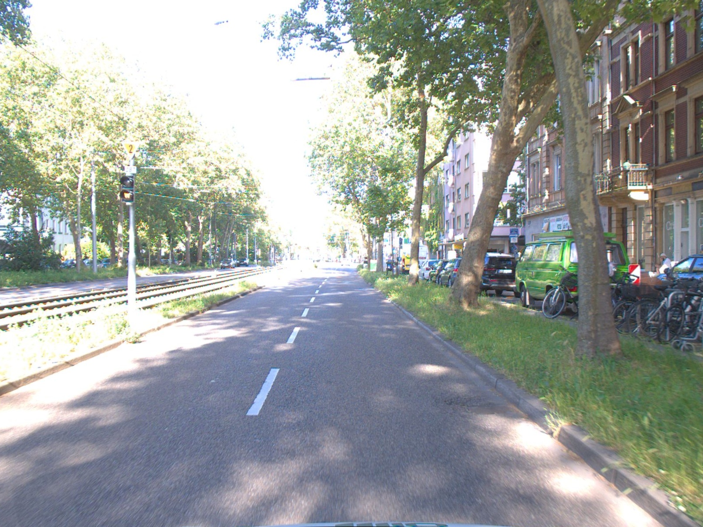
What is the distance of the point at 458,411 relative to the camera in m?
7.27

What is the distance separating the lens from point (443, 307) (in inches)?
723

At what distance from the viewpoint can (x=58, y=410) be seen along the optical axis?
23.1 feet

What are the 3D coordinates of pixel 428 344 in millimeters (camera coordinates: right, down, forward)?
(1392, 1391, 12867)

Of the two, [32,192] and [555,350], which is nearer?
[555,350]

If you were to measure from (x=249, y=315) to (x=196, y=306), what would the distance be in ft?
5.81

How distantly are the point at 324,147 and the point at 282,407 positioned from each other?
4463 cm

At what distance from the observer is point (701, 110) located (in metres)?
27.2

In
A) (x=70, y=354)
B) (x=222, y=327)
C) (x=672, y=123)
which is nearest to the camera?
(x=70, y=354)

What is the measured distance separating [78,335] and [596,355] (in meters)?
7.60

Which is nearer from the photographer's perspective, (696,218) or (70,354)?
(70,354)

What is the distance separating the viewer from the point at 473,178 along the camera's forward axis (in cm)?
6846

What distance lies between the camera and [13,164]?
47374 mm

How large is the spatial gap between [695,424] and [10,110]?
52.6 meters

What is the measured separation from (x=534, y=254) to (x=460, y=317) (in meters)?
5.61

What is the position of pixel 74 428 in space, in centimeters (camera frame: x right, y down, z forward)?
(-248, 140, 635)

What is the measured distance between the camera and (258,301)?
79.8 feet

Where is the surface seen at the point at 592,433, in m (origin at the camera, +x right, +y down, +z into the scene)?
(1.93, 1.29, 5.67)

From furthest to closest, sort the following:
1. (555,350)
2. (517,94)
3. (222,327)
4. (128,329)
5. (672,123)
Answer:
(672,123) → (517,94) → (222,327) → (128,329) → (555,350)

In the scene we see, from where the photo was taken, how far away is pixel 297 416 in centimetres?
703

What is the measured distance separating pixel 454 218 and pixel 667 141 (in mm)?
50029

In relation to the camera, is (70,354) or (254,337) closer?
(70,354)

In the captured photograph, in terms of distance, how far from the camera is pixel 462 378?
9.29 metres
